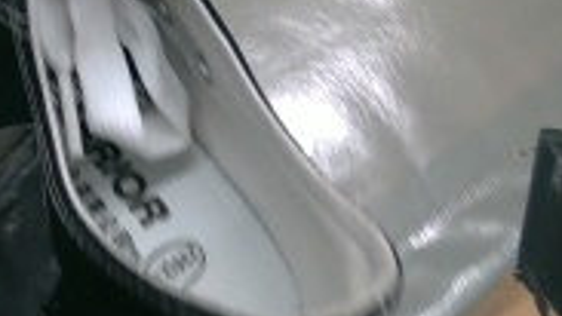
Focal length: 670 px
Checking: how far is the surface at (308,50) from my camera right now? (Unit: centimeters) Close to 47.2 cm.
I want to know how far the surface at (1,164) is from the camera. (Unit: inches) Approximately 3.5 in.
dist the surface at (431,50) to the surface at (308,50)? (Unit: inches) approx 3.9 in
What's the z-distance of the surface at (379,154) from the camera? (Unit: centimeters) Looks like 45.5 cm.
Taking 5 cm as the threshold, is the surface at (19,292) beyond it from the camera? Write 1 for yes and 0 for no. 1
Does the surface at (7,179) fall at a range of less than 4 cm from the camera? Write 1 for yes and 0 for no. 0
